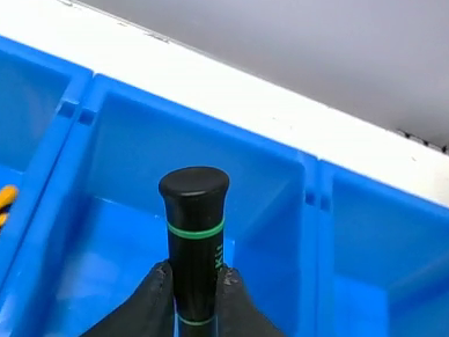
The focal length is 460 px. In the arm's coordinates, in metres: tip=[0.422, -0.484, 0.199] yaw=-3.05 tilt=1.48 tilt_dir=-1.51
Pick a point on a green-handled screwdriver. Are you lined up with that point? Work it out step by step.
Green-handled screwdriver: at (193, 191)
Spot straight below the gripper: (198, 276)
Gap right in the image ≈ -0.014 m
Gap up in the image ≈ 0.005 m
Image right, in the arm's axes = (cos(yaw), sin(yaw)) = (cos(-3.05), sin(-3.05)) = (-0.996, -0.091)
Image up, in the arm's axes = (-sin(yaw), cos(yaw)) = (0.091, -0.996)
Move = gap right * image right + gap up * image up = -0.014 * (-0.996, -0.091) + 0.005 * (0.091, -0.996) = (0.014, -0.004) m
Goal = tip + move = (0.422, -0.484) + (0.014, -0.004) = (0.436, -0.488) m
Distance to move = sqrt(0.014^2 + (-0.004)^2) = 0.015 m
Lined up (within 0.02 m)? 0.015 < 0.02, so yes
